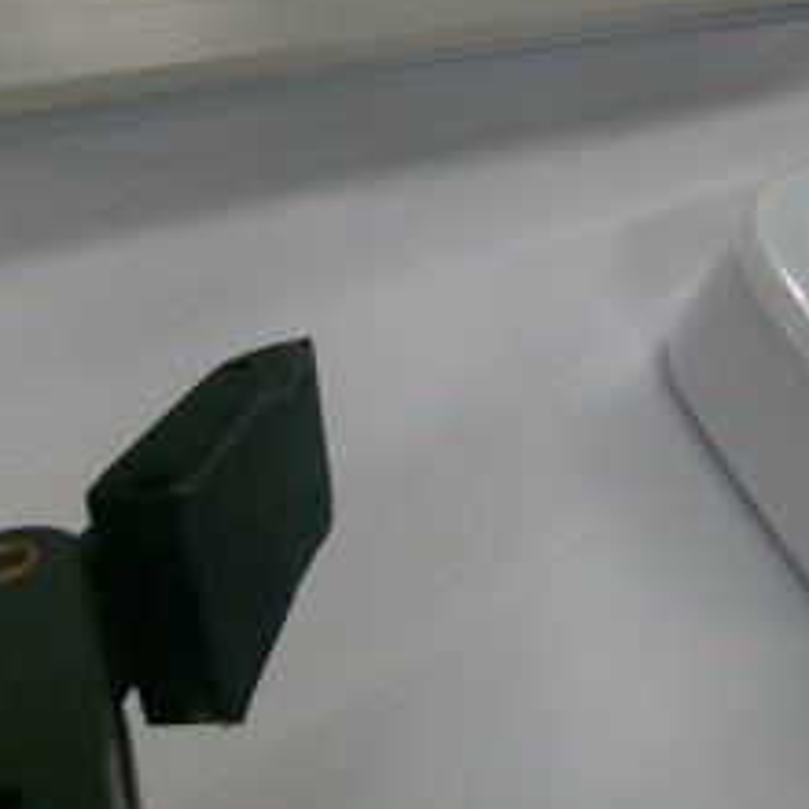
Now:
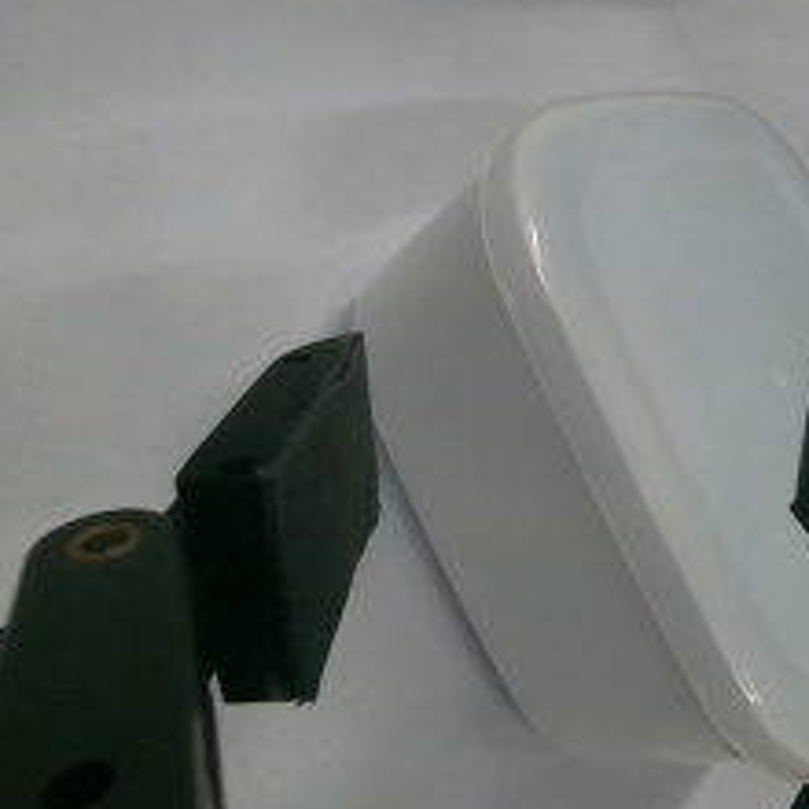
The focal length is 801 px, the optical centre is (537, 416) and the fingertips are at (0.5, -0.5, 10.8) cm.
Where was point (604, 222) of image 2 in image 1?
out of view
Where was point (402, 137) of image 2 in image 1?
[684, 228]
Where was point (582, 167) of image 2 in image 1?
[807, 211]
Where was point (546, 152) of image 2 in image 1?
[776, 207]
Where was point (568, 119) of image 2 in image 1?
[794, 180]
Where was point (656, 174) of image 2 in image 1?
out of view
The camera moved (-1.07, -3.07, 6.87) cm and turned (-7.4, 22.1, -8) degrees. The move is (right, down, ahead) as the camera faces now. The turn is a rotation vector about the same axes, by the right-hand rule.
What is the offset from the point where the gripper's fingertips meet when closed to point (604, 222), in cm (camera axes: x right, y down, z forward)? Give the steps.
In image 1: out of view, so can't triangulate
Depth ≈ 13.2 cm
Right of the camera = (x − centre x) × depth / focal length = (604 − 537) × 13.2 / 801 = 1.1 cm
Down from the camera = (y − centre y) × depth / focal length = (222 − 416) × 13.2 / 801 = -3.2 cm
Offset = (right, down, depth) − fingertips = (1.1, -3.2, 13.2) − (0.5, -0.5, 10.8) = (0.6, -2.7, 2.4) cm
Between the fingers? no
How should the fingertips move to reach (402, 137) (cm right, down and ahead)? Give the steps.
In image 1: (684, 228)
Lens distortion: small
Without the rotation = (684, 228) rotated by (7.4, -22.1, 8) degrees = (405, 116)
Shift in y = 116 − 137 = -21 px
Pixels from centre = 116 − 416 = -300 px
Depth = (focal length × move down − pixels from centre × move ahead) / shift = (801 × (-3.07) − (-300) × 6.87) / (-21) = (-2459.07 − (-2061)) / (-21) = -398.07 / (-21) = 19.0 cm
Right of the camera = (x − centre x) × depth / focal length = (402 − 537) × 19.0 / 801 = -3.2 cm
Down from the camera = (y − centre y) × depth / focal length = (137 − 416) × 19.0 / 801 = -6.6 cm
Offset = (right, down, depth) − fingertips = (-3.2, -6.6, 19.0) − (0.5, -0.5, 10.8) = (-3.7, -6.1, 8.2) cm
Between the fingers? no
